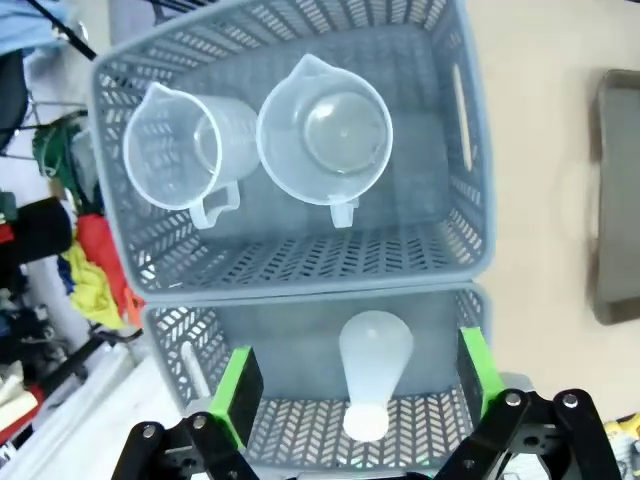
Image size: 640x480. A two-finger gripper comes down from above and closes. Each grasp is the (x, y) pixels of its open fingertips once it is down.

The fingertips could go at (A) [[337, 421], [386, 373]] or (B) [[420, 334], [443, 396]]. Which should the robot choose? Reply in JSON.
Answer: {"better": "A", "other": "misses"}

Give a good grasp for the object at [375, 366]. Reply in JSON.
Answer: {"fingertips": [[336, 390], [401, 393]]}

